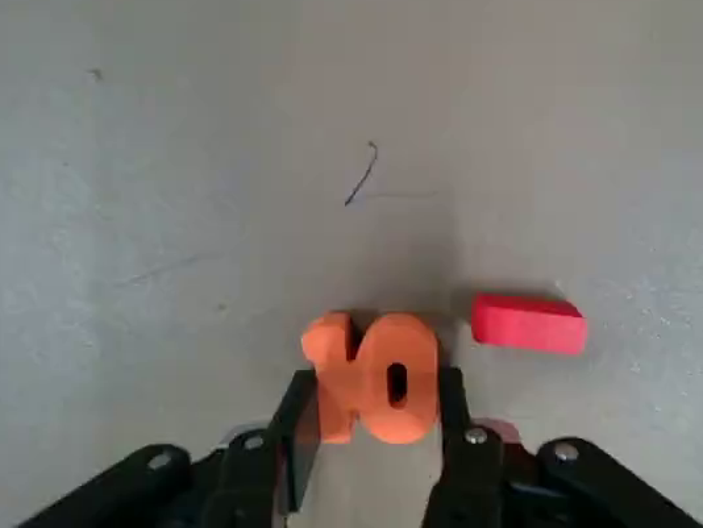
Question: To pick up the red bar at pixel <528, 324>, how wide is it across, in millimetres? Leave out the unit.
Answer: 14

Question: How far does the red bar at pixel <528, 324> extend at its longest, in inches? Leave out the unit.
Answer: 1.3

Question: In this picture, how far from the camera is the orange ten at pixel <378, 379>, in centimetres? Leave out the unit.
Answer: 14.8

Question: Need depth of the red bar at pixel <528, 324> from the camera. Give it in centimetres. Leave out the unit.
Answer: 14.4

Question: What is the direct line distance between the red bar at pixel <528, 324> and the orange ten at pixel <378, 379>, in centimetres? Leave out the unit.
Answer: 4.6

